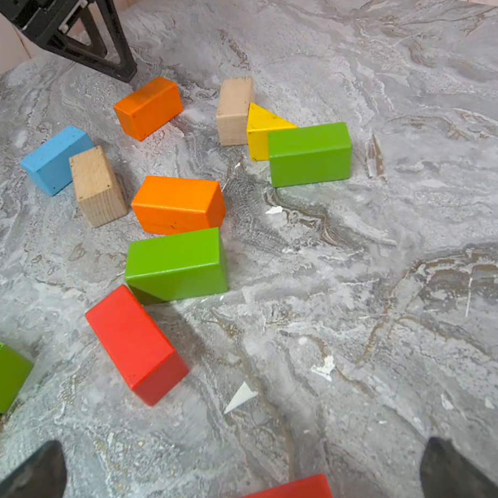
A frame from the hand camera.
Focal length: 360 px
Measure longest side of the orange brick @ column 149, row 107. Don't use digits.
Seven centimetres
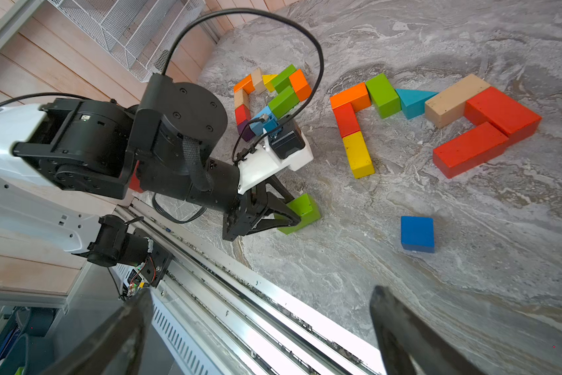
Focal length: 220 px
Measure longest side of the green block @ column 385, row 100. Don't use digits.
Seven centimetres
